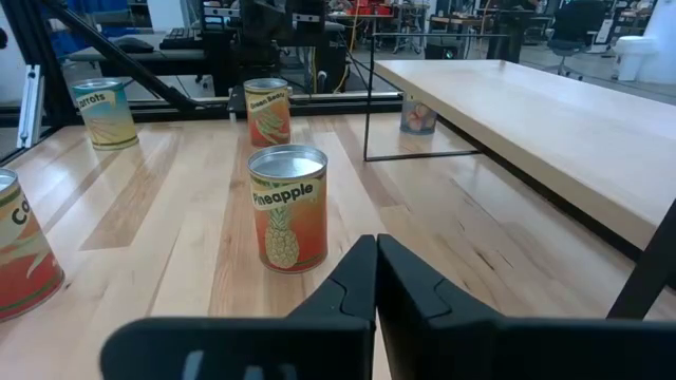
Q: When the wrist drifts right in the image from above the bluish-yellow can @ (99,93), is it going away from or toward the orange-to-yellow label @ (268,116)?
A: toward
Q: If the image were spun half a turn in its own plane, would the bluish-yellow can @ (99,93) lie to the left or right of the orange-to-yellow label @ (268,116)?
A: right
